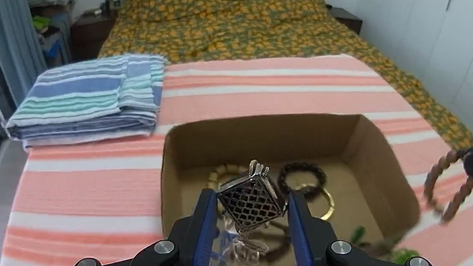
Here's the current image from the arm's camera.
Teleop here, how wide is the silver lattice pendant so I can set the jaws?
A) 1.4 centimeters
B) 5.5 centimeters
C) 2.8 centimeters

C) 2.8 centimeters

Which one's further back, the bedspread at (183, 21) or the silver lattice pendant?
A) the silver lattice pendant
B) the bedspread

B) the bedspread

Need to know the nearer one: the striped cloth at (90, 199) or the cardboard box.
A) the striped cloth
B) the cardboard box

A) the striped cloth

